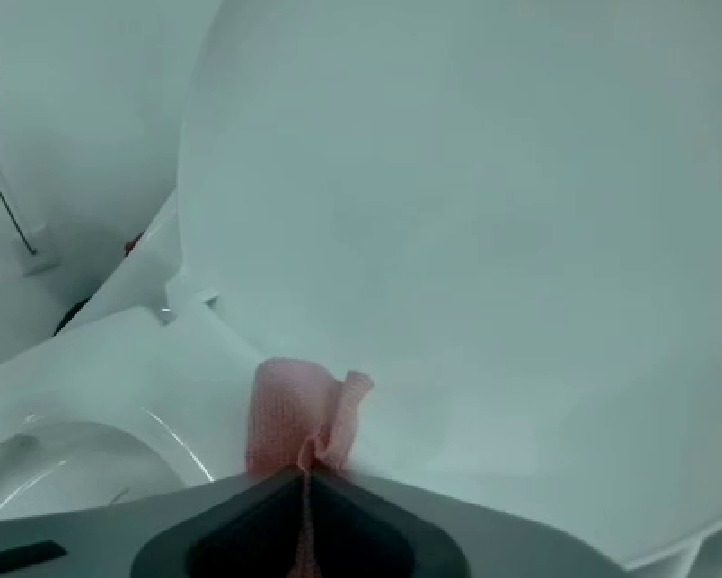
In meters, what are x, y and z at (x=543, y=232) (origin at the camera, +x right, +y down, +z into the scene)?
(0.065, -0.021, 0.092)

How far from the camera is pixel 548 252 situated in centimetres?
9.1

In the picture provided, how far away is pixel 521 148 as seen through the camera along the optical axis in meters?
0.09

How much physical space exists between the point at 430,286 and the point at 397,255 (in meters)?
0.02

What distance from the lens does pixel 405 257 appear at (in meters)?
0.12

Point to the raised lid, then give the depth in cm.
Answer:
(539, 201), 9.1 cm

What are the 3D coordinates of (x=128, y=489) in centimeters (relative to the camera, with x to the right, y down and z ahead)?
(-21.5, 18.5, 15.3)

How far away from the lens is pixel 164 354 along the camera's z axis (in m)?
0.15

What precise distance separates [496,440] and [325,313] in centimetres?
10.3

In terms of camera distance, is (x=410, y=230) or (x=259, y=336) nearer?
(x=410, y=230)

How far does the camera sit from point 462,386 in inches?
4.28

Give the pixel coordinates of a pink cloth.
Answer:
[300, 413]

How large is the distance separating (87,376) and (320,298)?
17.1cm

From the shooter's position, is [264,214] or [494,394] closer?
[494,394]

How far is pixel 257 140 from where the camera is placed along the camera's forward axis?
15.7cm

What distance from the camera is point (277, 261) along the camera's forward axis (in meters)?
0.16

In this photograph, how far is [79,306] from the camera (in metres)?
0.43

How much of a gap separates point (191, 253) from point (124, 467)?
0.21m

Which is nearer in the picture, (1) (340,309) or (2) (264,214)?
(1) (340,309)
